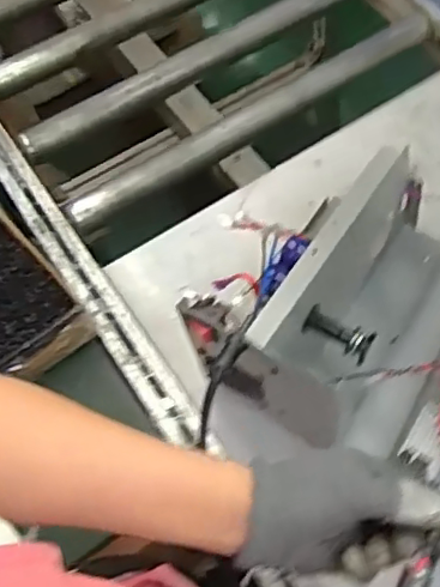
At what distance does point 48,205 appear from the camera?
89.1cm

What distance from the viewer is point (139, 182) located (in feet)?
3.027

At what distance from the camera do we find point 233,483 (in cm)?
40.0

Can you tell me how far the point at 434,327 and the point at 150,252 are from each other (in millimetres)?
341

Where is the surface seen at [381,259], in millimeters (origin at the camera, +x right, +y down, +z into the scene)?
(181, -38, 748)

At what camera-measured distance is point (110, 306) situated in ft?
2.617

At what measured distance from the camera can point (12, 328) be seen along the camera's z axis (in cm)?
74.3

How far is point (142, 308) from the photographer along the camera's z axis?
2.627ft

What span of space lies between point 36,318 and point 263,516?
1.383ft

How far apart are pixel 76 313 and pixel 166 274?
133mm

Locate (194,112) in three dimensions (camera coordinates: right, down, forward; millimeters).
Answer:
(-41, -330, 1262)

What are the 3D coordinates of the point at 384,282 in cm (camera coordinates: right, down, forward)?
(18.2, -1.3, 73.7)

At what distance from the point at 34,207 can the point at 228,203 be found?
0.244 metres

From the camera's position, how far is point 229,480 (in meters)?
0.400

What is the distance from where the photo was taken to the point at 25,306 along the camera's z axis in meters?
0.752

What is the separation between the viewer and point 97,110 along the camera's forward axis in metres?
0.989
